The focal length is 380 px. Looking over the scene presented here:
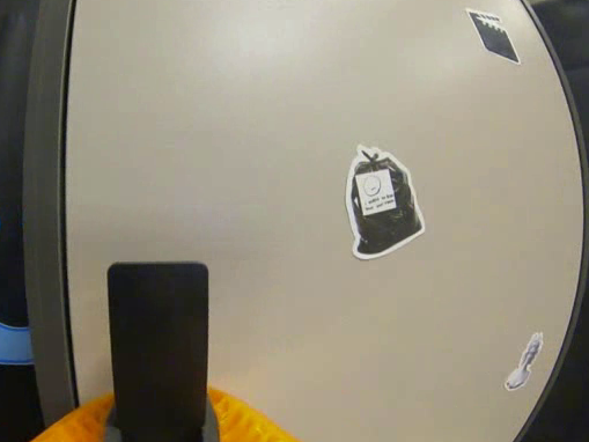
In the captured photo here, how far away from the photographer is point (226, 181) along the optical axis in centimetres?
13.8

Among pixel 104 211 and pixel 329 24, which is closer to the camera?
pixel 104 211

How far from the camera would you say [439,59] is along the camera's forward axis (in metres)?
0.183

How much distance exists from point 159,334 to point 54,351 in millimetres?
59

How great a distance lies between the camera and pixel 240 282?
139 mm

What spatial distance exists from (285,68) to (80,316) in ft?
0.457

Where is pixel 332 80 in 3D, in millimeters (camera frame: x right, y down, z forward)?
(21, -69, 156)

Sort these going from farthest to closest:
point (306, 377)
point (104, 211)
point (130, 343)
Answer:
point (306, 377)
point (104, 211)
point (130, 343)

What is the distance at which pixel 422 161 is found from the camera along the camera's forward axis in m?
0.172

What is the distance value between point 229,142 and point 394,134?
76 mm

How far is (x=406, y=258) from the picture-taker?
16.7 cm

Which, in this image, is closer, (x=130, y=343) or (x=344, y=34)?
(x=130, y=343)

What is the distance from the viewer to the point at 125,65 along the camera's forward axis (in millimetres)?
125

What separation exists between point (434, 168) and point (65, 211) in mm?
163

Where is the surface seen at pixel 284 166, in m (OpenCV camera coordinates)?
(-0.003, -0.024, 0.146)

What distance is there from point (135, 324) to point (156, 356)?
0.040 feet

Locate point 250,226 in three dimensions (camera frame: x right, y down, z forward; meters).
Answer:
(-0.016, 0.002, 0.141)

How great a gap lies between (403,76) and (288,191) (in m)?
0.093

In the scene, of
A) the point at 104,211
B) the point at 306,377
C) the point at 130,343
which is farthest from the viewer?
the point at 306,377

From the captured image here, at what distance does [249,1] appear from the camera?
0.144 metres

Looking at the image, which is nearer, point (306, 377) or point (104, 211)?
point (104, 211)

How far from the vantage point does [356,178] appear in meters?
0.158

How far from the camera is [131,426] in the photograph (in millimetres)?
87
